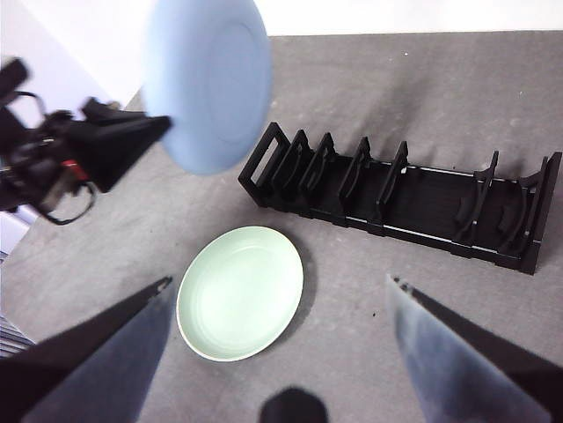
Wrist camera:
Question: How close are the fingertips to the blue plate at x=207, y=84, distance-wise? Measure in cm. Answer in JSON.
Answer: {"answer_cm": 29.4}

